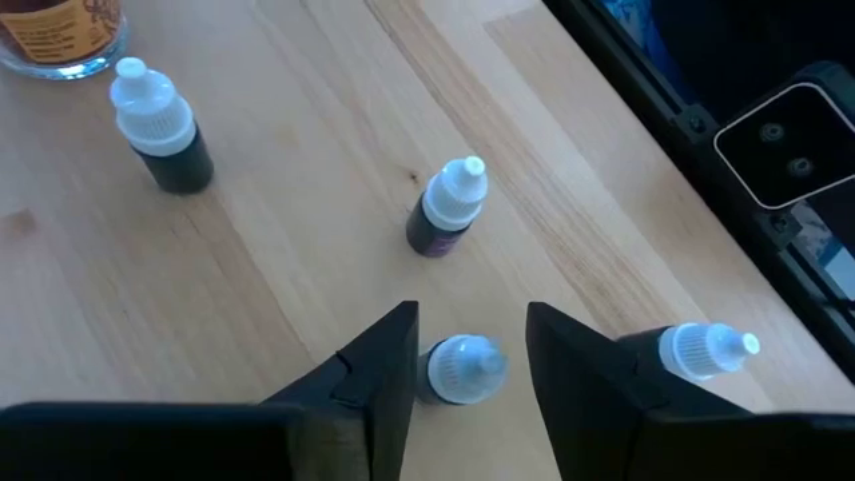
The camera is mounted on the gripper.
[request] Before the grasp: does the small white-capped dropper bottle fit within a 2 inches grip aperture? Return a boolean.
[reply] True
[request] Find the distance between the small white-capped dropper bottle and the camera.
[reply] 4 inches
